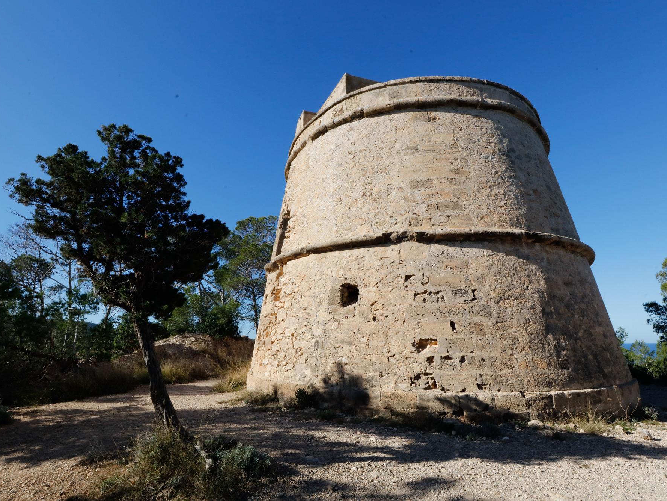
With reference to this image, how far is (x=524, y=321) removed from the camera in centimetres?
433

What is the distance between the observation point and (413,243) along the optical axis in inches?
185

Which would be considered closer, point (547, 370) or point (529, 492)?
point (529, 492)

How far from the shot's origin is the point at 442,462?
3.08 metres

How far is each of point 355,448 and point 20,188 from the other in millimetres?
4410

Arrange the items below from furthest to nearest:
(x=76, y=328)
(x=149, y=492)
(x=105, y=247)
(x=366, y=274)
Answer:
(x=76, y=328) → (x=366, y=274) → (x=105, y=247) → (x=149, y=492)

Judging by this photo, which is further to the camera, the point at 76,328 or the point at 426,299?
the point at 76,328

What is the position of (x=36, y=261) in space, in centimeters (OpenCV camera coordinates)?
(-878, 32, 1113)

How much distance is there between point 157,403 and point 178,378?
5.42 m

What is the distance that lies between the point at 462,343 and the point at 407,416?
1.00m

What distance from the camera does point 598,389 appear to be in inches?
170

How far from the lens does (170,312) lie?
314 inches

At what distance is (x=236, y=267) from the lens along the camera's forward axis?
56.3 feet

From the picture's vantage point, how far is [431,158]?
16.9ft

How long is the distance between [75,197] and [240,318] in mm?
9500

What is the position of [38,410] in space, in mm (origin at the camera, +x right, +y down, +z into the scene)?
(-4207, 2270, 5358)

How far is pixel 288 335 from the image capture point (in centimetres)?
542

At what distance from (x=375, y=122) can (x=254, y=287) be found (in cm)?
1289

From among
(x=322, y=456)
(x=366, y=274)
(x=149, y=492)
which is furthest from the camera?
(x=366, y=274)

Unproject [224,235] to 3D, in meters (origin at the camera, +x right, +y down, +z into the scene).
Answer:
(-1.61, -0.23, 5.60)

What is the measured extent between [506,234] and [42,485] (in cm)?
498

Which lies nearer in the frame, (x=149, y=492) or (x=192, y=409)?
(x=149, y=492)

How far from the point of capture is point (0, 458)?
338 centimetres
